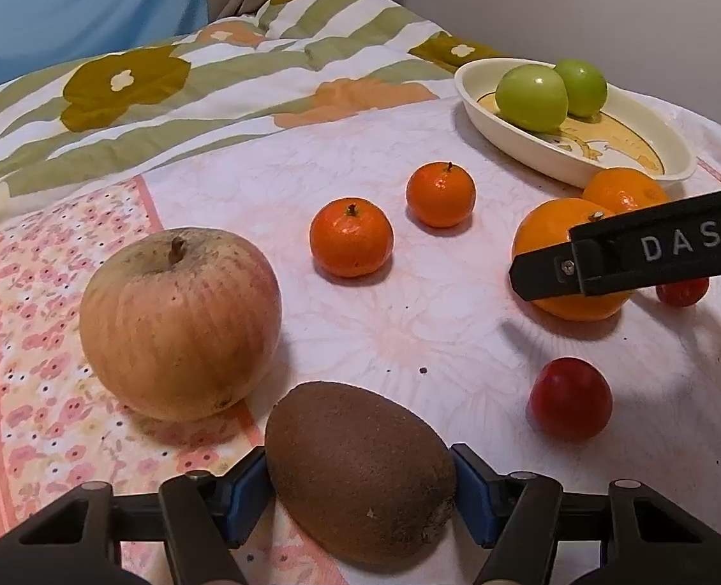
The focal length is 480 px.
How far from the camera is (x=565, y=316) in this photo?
0.648 ft

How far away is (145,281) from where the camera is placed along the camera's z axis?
0.134 m

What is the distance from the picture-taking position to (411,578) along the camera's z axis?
0.432 feet

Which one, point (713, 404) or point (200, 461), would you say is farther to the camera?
point (713, 404)

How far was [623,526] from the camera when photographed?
0.071m

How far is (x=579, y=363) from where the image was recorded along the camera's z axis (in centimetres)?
16.6

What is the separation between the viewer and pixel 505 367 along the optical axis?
0.192 m

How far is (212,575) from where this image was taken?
62 millimetres

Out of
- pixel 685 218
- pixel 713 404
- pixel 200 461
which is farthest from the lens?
pixel 713 404

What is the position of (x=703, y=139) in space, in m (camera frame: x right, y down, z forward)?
(0.348, -0.170, 0.378)

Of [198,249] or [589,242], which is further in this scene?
[198,249]

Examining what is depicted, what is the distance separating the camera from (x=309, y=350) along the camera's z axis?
0.194 metres

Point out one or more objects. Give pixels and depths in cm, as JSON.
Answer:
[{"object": "kiwi", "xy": [361, 473], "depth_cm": 11.7}]

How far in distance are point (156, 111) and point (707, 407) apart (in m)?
0.810

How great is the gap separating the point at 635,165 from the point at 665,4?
2.563 ft

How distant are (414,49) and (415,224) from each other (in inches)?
34.61

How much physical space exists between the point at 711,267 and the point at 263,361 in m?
0.134

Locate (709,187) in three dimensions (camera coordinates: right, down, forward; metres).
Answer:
(0.304, -0.103, 0.330)
